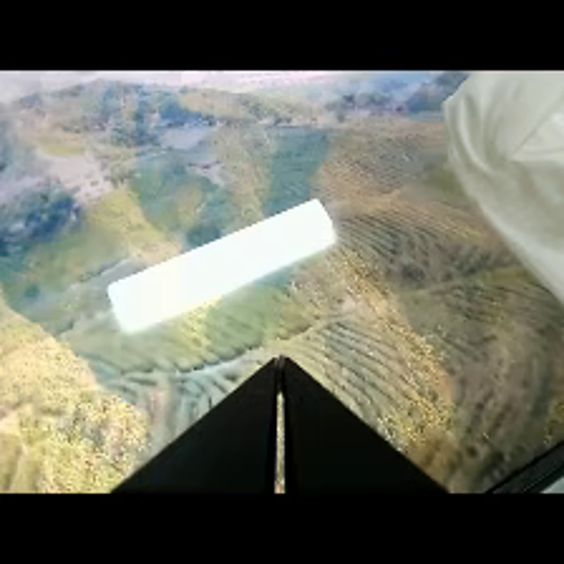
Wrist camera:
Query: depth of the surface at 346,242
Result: 26 inches
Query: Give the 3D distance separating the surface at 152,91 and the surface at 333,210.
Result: 10 inches
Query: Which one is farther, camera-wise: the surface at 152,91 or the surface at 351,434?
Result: The surface at 152,91
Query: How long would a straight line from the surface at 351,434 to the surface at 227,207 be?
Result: 22 inches
